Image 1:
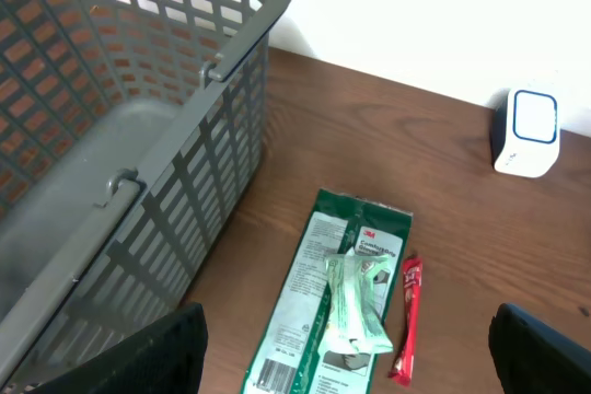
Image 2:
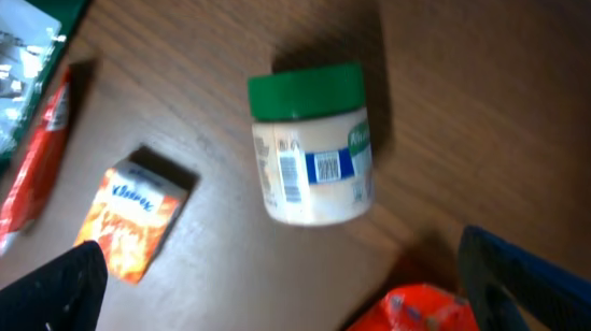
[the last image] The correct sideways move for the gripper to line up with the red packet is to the left.
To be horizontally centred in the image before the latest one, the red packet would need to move left.
